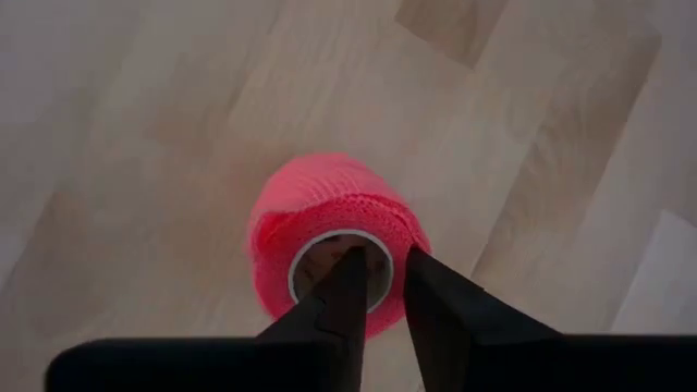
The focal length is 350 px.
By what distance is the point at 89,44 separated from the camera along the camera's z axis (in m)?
0.13

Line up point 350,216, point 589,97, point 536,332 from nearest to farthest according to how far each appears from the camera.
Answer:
point 536,332 < point 350,216 < point 589,97

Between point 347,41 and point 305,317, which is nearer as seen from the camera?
point 305,317

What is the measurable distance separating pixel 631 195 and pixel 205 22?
8.82 inches

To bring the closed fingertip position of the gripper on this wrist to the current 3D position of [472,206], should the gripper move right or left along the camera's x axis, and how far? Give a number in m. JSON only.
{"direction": "right", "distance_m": 0.048}

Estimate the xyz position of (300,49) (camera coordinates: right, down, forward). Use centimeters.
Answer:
(-2.2, -6.4, 15.0)

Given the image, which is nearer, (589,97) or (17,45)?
(17,45)

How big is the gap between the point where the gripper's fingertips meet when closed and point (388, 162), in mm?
61

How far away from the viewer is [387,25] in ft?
0.51

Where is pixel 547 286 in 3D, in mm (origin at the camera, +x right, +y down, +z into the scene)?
(100, 45, 178)

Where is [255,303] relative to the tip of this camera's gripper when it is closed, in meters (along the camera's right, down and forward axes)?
(-0.051, 0.025, 0.040)

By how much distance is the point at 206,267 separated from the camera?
0.14 meters

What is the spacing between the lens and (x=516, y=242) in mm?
174

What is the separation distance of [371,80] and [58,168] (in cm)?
13.0

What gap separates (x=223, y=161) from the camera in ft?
0.48

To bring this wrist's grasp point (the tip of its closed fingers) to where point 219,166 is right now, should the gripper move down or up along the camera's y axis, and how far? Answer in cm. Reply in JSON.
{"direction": "up", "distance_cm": 3.3}

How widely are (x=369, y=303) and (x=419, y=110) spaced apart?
0.10 metres

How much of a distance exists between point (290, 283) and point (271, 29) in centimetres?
10.7

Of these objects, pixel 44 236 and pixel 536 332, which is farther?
pixel 44 236

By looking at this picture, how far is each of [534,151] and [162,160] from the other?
0.555 ft

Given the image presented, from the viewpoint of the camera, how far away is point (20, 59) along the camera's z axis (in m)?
0.13

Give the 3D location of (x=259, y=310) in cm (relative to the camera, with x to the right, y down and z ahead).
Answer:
(-3.9, 4.8, 15.0)

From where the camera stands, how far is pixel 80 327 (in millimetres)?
136

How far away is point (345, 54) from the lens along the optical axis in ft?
0.50

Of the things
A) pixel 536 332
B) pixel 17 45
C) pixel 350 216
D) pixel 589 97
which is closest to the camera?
pixel 536 332

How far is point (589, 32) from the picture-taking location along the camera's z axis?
0.18 metres

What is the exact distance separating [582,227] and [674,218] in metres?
0.06
